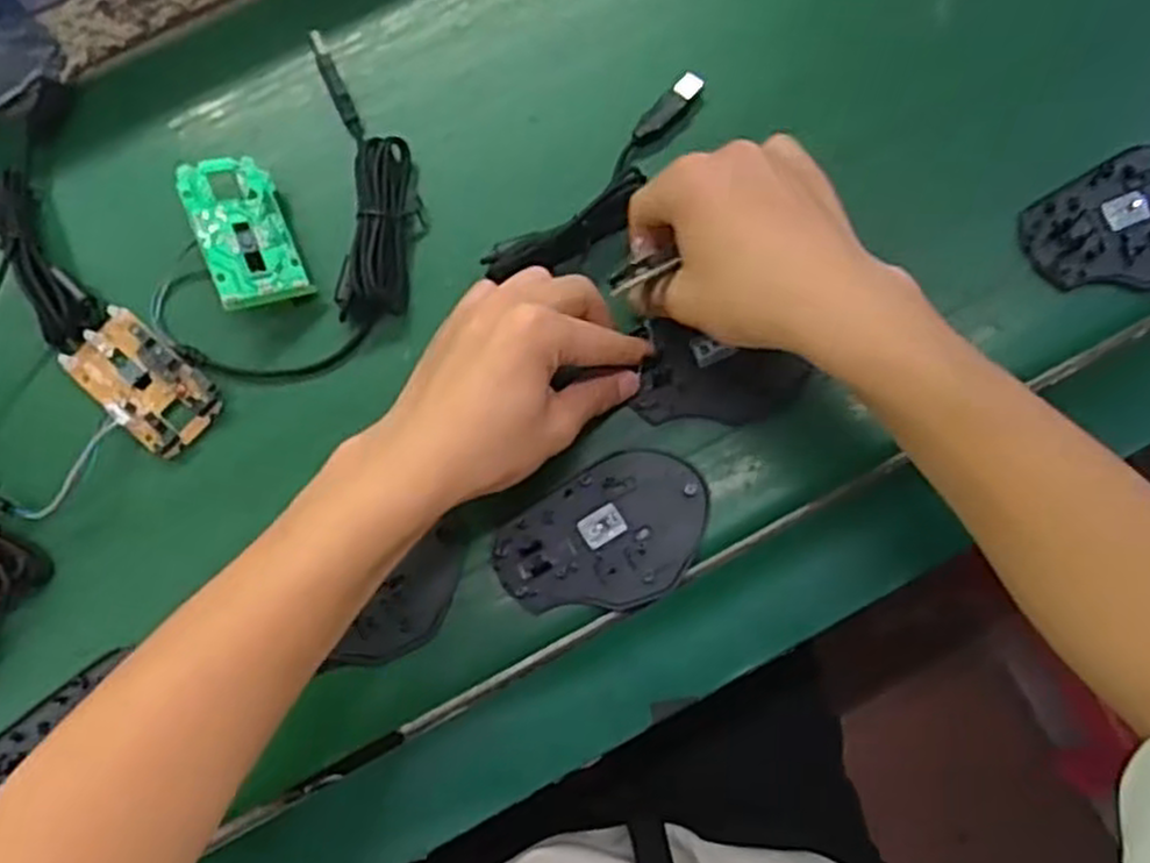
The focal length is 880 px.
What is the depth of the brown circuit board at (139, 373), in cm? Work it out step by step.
Edge pixels: (85, 331), (204, 432)
True span: about 8.1 cm
Apparent span = sqrt((204 - 85)^2 + (432 - 331)^2) = 156 px
Distance from the camera = focal length * true span / apparent span = 880 * 8.1 / 156 = 45.7 cm
